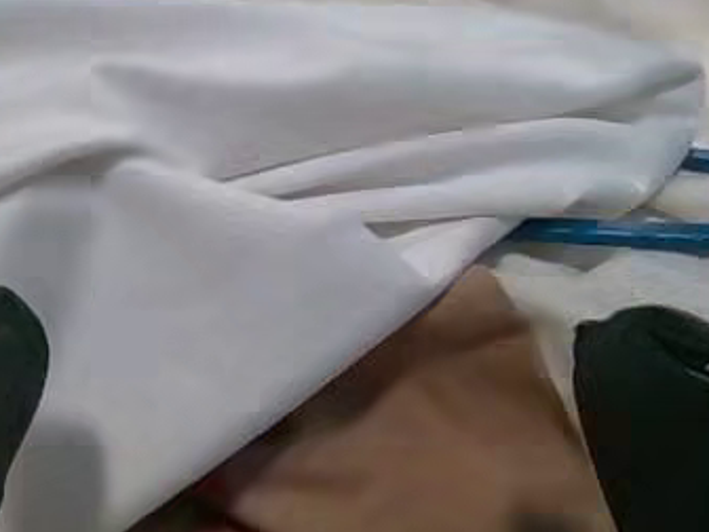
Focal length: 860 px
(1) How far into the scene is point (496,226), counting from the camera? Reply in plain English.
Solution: Judging by eye, point (496,226) is 19 centimetres from the camera.
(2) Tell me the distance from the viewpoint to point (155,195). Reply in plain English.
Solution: The scene depth at point (155,195) is 14 centimetres.
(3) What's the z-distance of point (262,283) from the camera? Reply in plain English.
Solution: Point (262,283) lies at roughly 14 centimetres from the camera.
